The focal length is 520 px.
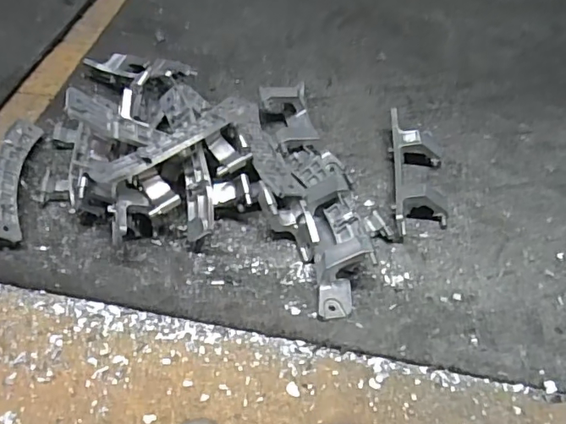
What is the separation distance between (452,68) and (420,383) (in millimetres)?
429

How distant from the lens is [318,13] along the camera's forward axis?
2.394 feet

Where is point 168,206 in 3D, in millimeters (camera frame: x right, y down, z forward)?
(-98, -5, 445)

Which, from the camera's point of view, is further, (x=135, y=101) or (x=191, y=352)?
(x=135, y=101)

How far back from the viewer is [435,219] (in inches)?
20.23

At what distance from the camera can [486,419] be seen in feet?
1.256

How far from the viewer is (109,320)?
0.422 meters

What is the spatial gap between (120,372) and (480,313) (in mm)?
300

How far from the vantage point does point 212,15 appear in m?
0.722

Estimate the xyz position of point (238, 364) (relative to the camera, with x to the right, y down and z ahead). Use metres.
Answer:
(-0.035, 0.119, 0.403)

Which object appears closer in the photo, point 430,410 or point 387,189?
point 430,410

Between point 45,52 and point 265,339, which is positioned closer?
point 265,339

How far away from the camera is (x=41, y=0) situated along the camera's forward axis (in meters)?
0.731

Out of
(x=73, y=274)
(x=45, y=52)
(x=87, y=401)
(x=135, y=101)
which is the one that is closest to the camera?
(x=87, y=401)

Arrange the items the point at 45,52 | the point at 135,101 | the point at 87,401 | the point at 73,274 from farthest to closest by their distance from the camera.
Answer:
the point at 45,52 > the point at 135,101 > the point at 73,274 > the point at 87,401

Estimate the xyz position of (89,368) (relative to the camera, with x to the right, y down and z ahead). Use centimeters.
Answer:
(-14.8, 12.0, 39.6)

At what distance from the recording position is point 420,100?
62.7 cm

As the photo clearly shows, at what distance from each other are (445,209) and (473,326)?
0.423ft

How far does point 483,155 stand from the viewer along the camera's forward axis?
573mm

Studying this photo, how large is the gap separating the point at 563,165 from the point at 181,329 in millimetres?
440

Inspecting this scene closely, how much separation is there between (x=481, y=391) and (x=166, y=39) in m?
0.559

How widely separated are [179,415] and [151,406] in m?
0.023

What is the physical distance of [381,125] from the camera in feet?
1.956
